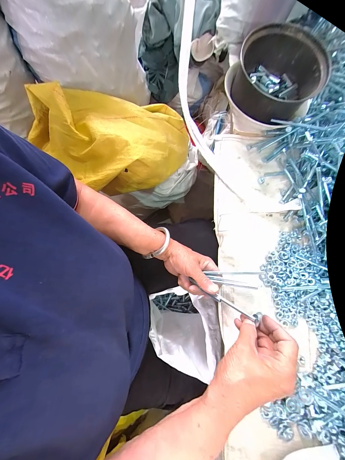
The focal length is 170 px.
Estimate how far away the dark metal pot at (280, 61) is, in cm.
35.9
